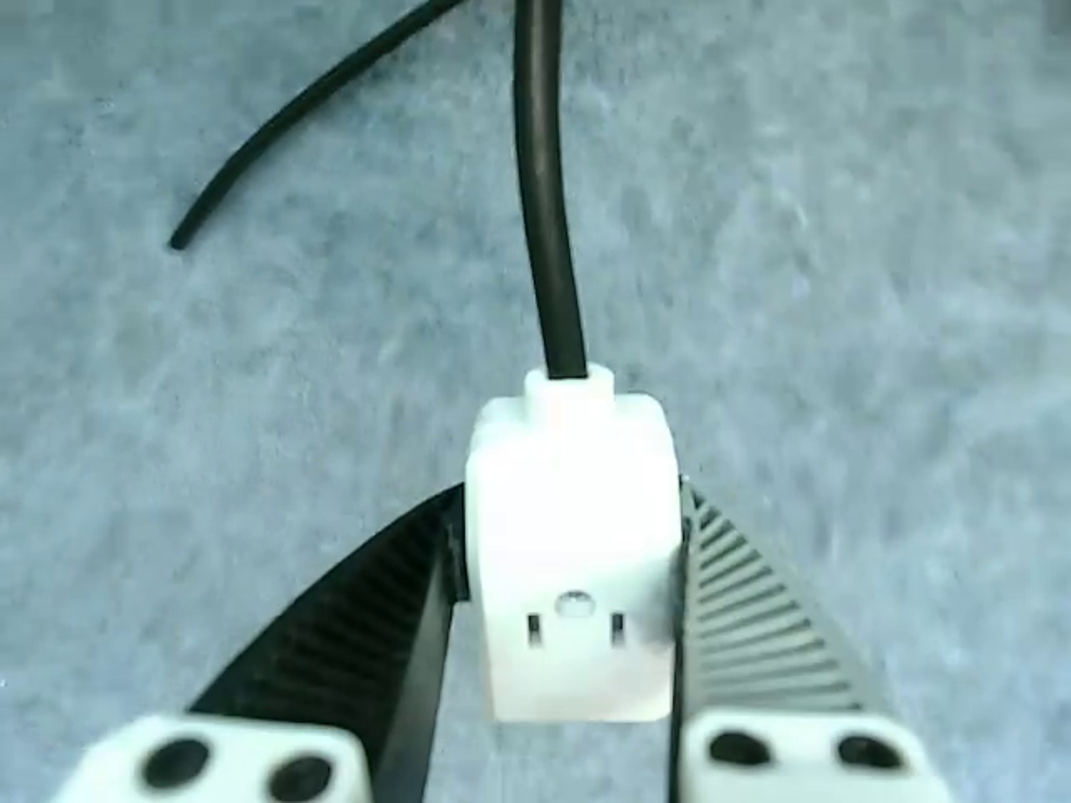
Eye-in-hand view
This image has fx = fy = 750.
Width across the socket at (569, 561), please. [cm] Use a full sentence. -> The real width of the socket at (569, 561) is roughly 3.1 cm.
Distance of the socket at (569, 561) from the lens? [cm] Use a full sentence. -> The camera is separated from the socket at (569, 561) by 11.0 cm.
